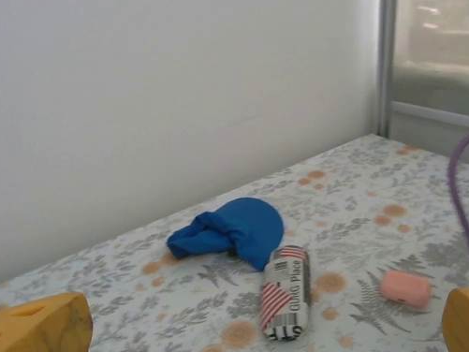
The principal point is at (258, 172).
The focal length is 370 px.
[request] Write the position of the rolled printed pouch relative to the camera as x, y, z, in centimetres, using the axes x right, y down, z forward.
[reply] [3.4, 15.2, 46.0]
